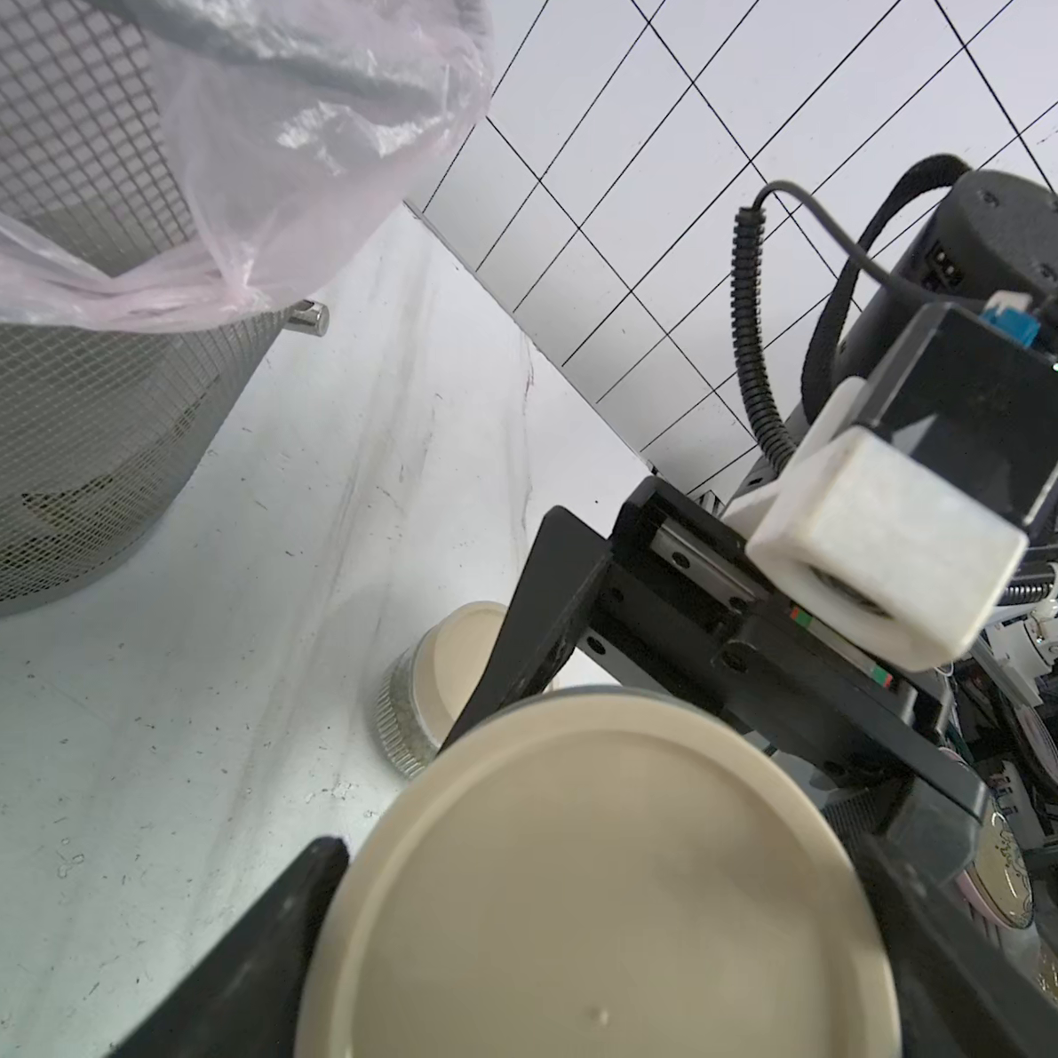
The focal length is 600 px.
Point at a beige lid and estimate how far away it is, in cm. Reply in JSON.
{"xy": [601, 889], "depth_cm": 8.6}
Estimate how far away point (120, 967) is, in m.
0.226
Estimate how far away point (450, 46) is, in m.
0.142
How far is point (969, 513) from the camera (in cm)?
8.6
